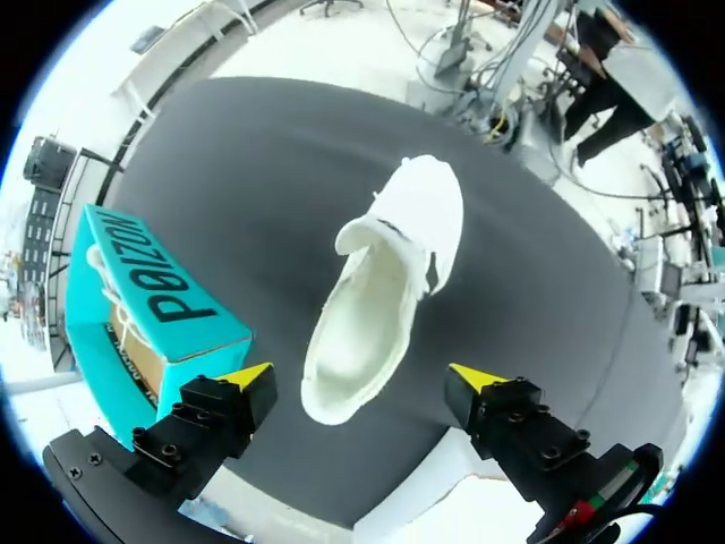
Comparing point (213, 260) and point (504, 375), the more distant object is point (213, 260).
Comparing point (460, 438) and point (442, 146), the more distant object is point (442, 146).
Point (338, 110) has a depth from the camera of twelve inches.
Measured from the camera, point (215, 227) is twelve inches away.
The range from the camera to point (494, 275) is eleven inches.
